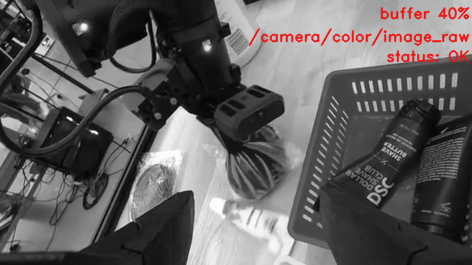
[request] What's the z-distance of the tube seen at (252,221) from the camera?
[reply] about 0.265 metres
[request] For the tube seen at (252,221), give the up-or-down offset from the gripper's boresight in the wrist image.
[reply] 0.102 metres down
